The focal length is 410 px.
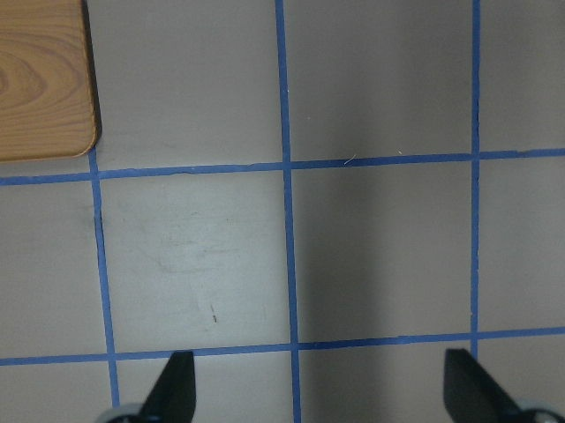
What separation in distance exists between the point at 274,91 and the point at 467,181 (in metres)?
0.271

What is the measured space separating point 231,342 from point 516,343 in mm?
381

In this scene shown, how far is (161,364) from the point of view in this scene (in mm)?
540

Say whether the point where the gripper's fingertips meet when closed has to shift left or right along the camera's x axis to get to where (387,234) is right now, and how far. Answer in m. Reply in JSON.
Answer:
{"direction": "right", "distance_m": 0.120}

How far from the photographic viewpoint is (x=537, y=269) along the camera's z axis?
538mm

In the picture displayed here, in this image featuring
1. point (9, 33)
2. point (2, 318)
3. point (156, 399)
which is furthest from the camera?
point (2, 318)

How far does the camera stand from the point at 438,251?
1.747 feet

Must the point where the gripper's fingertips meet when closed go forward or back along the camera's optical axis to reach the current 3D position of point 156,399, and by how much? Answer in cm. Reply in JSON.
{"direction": "back", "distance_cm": 4.7}

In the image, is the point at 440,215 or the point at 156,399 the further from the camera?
the point at 440,215

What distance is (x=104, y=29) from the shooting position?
49.4 cm

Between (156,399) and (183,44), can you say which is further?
(183,44)

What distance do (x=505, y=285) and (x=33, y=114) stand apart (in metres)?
0.640

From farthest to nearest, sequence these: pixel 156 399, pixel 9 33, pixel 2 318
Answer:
pixel 2 318, pixel 9 33, pixel 156 399

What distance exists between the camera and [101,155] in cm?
50.9

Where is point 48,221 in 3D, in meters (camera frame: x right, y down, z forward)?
(-0.301, 0.014, 0.516)

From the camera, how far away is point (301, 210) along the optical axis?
52.3 cm

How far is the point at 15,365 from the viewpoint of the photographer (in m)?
0.535

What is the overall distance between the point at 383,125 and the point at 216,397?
41.9 cm

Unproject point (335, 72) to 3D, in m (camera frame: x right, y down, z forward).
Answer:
(0.060, -0.172, 0.506)

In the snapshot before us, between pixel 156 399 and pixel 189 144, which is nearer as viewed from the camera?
pixel 156 399

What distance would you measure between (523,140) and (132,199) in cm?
50.2

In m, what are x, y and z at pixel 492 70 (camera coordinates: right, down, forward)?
(0.258, -0.175, 0.510)

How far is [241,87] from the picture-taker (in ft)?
1.657

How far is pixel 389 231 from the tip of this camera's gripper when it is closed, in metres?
0.389

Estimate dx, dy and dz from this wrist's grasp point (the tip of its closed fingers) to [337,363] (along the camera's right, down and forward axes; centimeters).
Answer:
(5.7, 14.6, 38.5)

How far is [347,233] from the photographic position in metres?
0.527

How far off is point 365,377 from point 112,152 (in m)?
0.441
